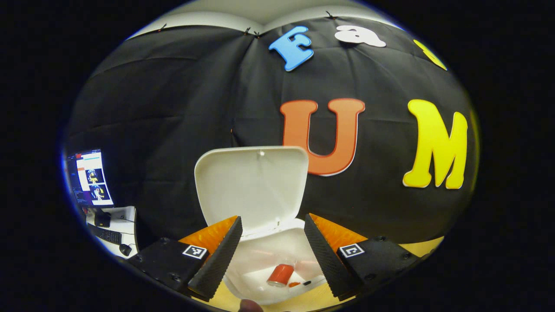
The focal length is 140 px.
1. Estimate the distance between the camera and the point at x=166, y=135. Use centimeters.
The point at x=166, y=135 has a depth from the camera of 49.3 cm.
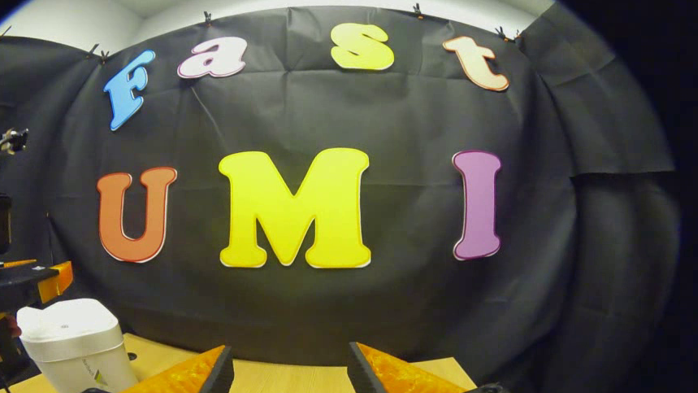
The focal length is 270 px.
2. Estimate the distance between the camera and the point at x=309, y=368. Use centimeters.
The point at x=309, y=368 has a depth from the camera of 57.0 cm.
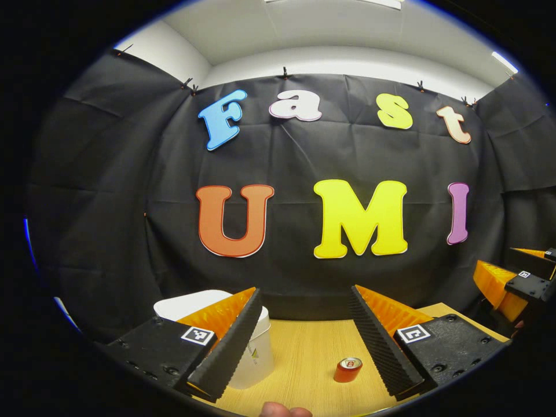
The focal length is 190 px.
3. Estimate the distance between the camera and the point at x=256, y=105. Use centimeters.
The point at x=256, y=105 has a depth from the camera of 77.3 cm.
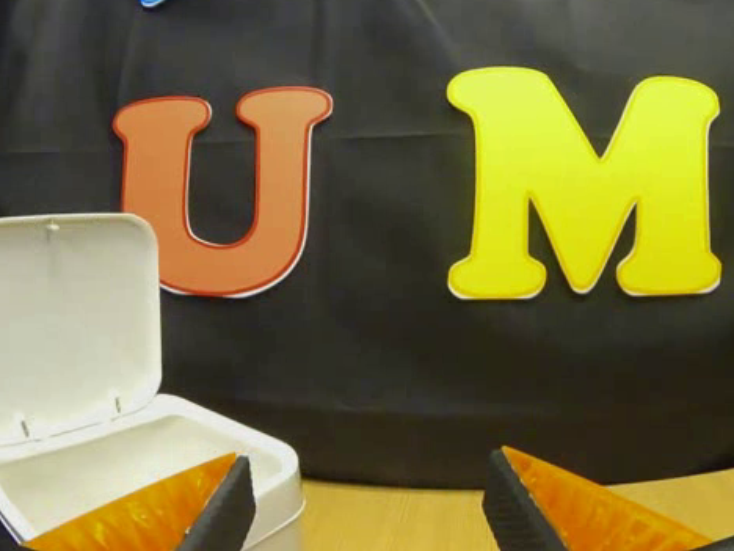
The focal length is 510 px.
4. Estimate the distance between the camera and the point at x=534, y=151. Use centimeters.
The point at x=534, y=151 has a depth from the camera of 56.4 cm.
